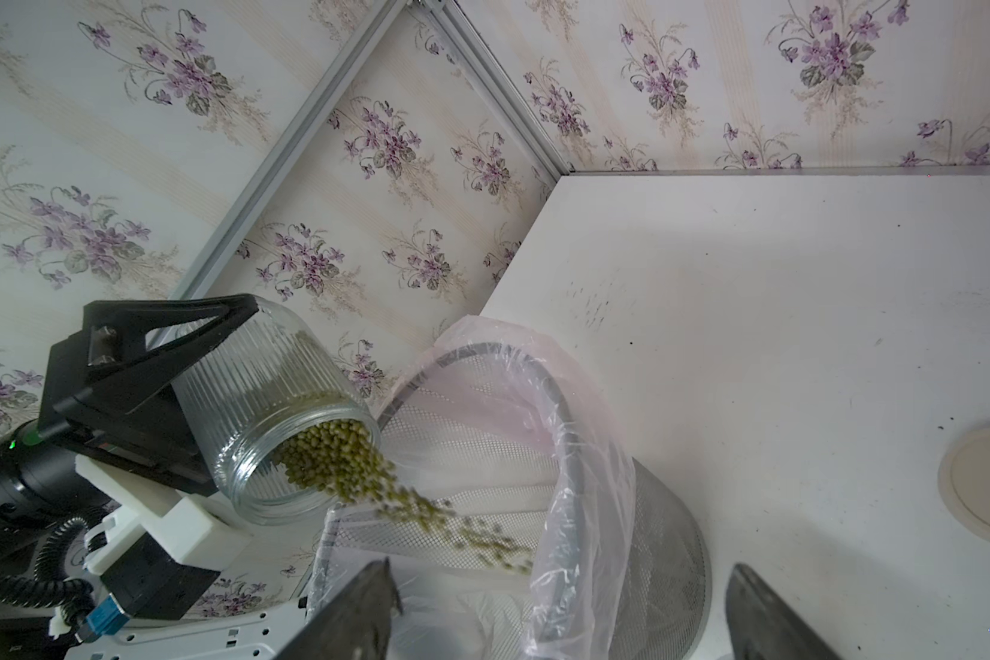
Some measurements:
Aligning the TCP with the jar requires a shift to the left.
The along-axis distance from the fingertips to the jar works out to 12.9 centimeters.
